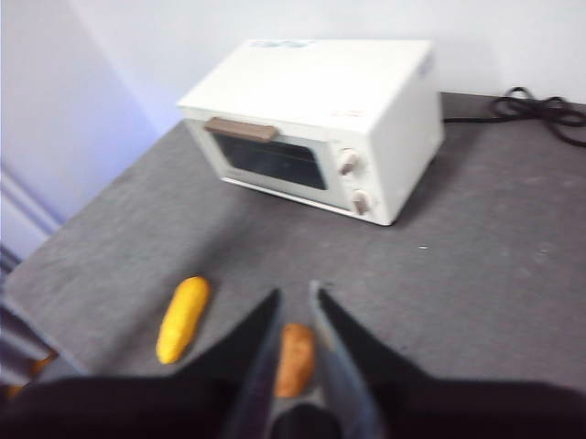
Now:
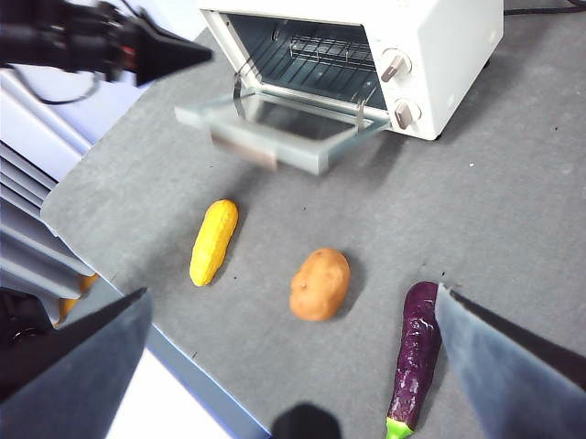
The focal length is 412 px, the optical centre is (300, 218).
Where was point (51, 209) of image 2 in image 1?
[15, 286]
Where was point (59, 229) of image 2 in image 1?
[21, 306]
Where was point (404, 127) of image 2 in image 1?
[361, 213]
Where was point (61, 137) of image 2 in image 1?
[27, 214]
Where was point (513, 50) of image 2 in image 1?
[452, 151]
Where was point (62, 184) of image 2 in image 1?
[28, 261]
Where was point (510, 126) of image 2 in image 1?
[454, 214]
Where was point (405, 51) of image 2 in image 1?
[360, 151]
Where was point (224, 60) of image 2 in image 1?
[200, 149]
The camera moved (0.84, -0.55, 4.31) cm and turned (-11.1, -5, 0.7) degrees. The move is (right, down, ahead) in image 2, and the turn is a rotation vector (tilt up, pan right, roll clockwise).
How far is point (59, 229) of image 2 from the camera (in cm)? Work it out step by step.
Match in image 1: (21, 306)
Lens distortion: small
With the camera's turn undone = (21, 306) rotated by (11.1, 5, -0.7) degrees = (76, 225)
Parallax in x = 76 − 59 = 17 px
Pixels from centre = 76 − 300 = -224 px
Depth = (focal length × move right − pixels from centre × move ahead) ÷ parallax = (412 × 0.84 − (-224) × 4.31) ÷ 17 = (346.08 − (-965.44)) ÷ 17 = 1311.52 ÷ 17 = 77.1 cm
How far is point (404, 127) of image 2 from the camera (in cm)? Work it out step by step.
Match in image 1: (361, 213)
Lens distortion: small
With the camera's turn undone = (361, 213) rotated by (11.1, 5, -0.7) degrees = (400, 130)
Parallax in x = 400 − 404 = -4 px, too small to triangulate
Depth by eye ≈ 53.0 cm
